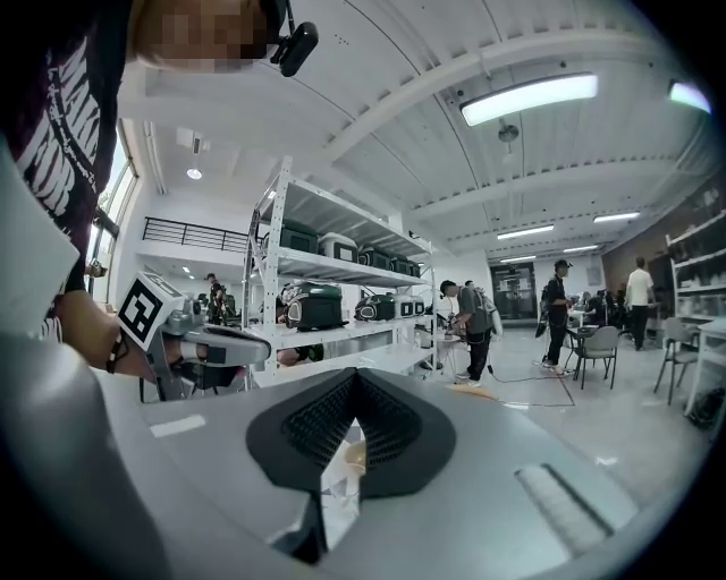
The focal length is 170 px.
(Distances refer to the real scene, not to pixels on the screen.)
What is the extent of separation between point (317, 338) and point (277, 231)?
1.822 feet

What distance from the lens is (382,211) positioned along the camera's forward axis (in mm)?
2542

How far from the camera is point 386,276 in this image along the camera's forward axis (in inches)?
52.69

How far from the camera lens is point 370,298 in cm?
153.7

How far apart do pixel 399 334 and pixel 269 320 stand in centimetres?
196.7

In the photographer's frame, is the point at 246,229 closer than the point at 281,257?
No

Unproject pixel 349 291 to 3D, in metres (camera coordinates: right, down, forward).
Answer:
(-0.291, 0.152, 4.548)

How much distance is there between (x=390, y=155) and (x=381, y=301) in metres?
1.70

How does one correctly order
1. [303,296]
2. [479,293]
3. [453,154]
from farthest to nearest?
1. [479,293]
2. [453,154]
3. [303,296]

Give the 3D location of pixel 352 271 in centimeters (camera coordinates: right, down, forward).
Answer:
(-5.5, -9.5, 109.3)

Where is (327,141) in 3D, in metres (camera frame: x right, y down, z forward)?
(-0.360, -1.558, 1.500)

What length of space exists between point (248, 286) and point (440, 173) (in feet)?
8.40

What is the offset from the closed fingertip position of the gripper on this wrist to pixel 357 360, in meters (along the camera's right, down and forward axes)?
(-0.021, 0.657, 1.439)

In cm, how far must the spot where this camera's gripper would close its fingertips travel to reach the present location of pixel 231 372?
19.9

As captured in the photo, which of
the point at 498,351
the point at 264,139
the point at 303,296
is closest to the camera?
the point at 303,296

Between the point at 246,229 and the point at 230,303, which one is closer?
the point at 230,303

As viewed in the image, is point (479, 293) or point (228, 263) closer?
point (479, 293)

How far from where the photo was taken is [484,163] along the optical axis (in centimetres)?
162.4

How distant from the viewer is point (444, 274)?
15.928 feet

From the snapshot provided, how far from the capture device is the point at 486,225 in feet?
10.75

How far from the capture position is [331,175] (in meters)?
1.75

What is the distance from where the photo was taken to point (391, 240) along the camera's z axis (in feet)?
5.63

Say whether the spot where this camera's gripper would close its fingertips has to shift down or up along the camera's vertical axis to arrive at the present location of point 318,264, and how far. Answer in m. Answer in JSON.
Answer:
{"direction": "up", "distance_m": 0.168}

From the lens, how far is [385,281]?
169.9cm

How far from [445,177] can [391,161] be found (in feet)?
2.69

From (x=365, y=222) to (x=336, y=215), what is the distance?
246 mm

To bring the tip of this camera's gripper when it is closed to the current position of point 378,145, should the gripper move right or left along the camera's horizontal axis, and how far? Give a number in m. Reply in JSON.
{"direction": "right", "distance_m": 0.199}
